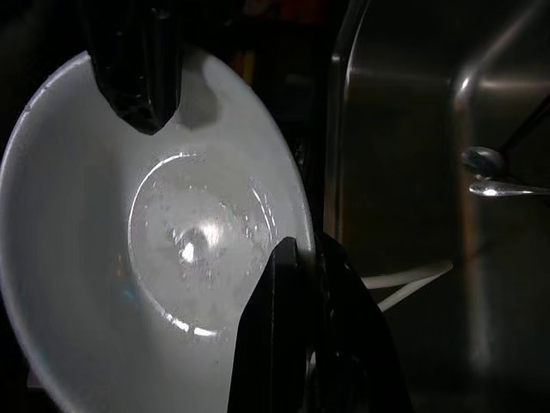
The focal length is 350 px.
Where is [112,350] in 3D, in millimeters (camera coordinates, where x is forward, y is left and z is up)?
(154, 73, -66)

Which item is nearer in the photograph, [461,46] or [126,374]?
[126,374]

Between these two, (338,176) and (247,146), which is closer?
(247,146)

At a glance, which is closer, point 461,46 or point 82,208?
point 82,208

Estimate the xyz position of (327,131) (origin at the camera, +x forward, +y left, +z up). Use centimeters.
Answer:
(47.9, -6.8, 9.5)

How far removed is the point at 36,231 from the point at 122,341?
2.39 inches

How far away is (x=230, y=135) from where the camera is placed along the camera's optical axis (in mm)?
124

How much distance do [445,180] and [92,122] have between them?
428 millimetres

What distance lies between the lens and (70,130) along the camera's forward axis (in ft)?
0.456

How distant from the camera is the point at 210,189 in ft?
0.463

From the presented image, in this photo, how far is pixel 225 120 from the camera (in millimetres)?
119

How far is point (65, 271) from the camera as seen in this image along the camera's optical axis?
0.160 meters

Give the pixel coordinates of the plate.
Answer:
(172, 232)

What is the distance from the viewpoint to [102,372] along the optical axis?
5.81 inches

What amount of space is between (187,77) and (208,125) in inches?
0.82

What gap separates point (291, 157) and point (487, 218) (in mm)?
391

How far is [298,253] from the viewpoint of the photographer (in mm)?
92

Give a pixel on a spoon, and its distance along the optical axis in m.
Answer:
(506, 187), 0.382 m

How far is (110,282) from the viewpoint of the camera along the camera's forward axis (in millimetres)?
165
